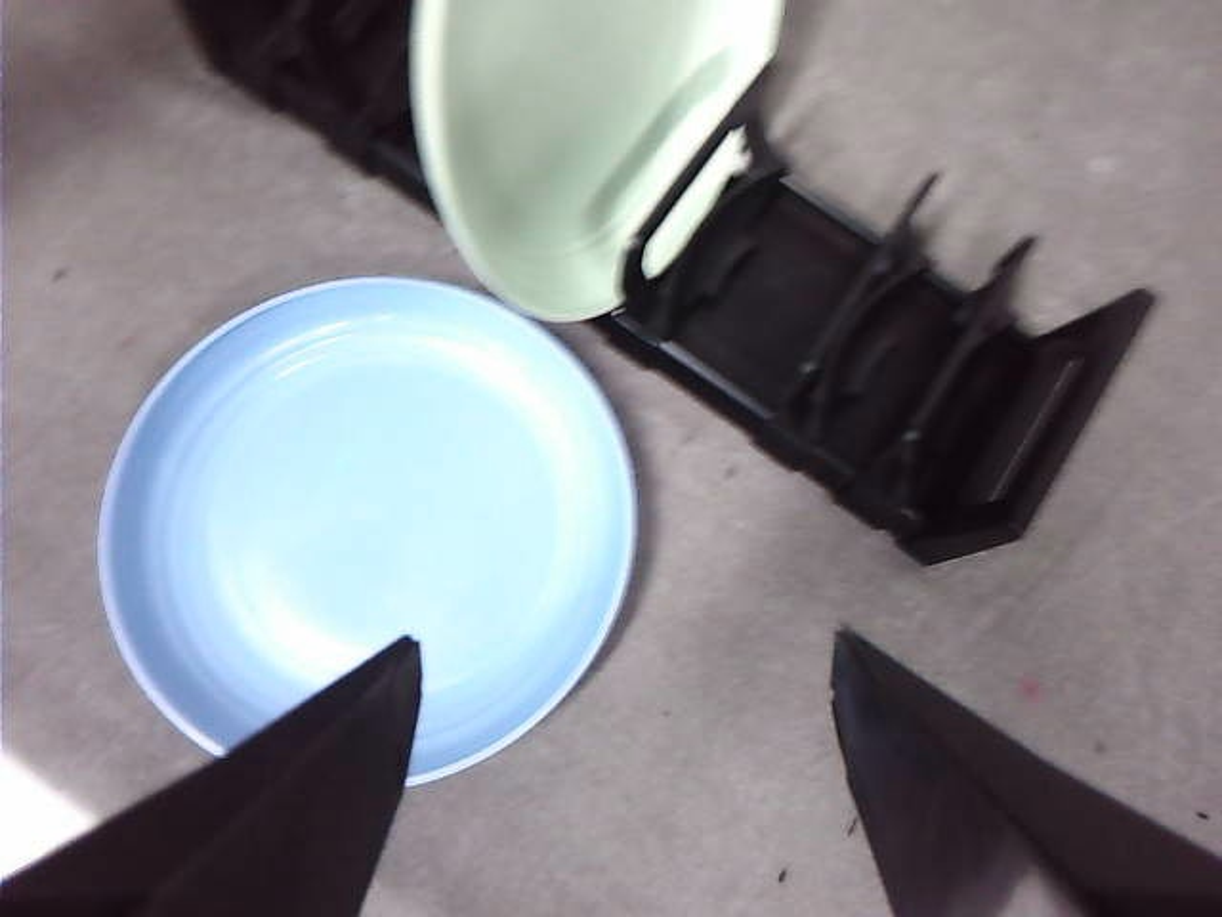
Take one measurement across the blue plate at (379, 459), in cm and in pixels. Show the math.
Real size ≈ 20.5 cm
Opposite edges: (108, 482), (628, 568)
Apparent size = sqrt((628 - 108)^2 + (568 - 482)^2) = 527 px
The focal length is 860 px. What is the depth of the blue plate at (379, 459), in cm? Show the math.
Depth = focal length * real size / apparent size = 860 * 20.5 / 527 = 33.5 cm
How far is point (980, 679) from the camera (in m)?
0.373
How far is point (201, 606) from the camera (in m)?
0.339
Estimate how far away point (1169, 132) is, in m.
0.457
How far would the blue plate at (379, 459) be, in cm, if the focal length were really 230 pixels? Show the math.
Depth = focal length * real size / apparent size = 230 * 20.5 / 527 = 8.9 cm
